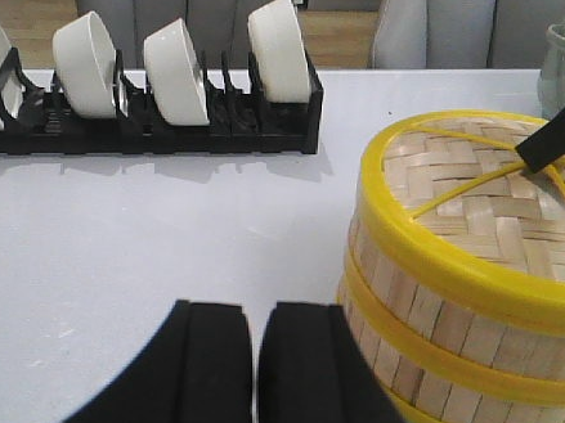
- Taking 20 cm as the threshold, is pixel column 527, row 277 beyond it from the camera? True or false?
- true
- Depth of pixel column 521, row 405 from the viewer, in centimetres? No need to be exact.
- About 39 cm.
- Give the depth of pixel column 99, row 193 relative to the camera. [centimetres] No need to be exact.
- I'd say 62 cm.
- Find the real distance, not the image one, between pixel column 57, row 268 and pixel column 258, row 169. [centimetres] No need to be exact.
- Roughly 24 cm.
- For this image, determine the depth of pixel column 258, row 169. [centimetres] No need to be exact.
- I'd say 68 cm.
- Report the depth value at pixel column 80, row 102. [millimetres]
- It's about 653 mm away.
